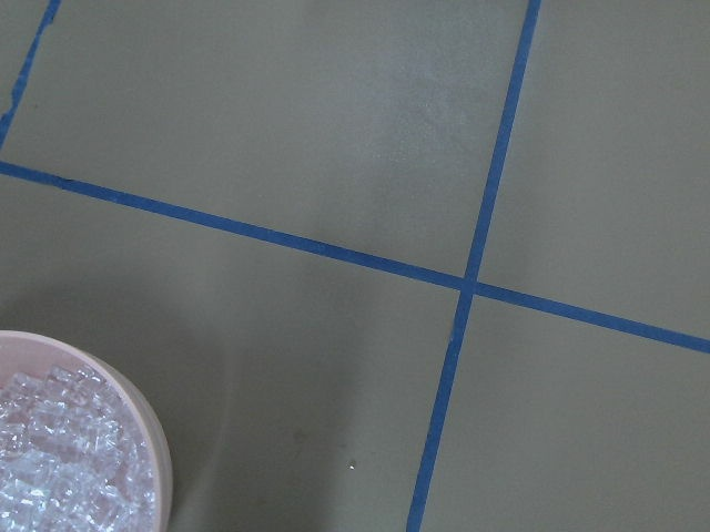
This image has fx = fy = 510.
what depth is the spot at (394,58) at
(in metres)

0.432m

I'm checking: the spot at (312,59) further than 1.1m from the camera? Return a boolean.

false

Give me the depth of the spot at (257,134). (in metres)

0.422m

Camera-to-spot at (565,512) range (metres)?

0.369m

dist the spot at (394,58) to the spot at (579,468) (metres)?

0.354m

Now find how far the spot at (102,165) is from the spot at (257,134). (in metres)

0.129m

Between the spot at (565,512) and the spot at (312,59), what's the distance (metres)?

0.405m

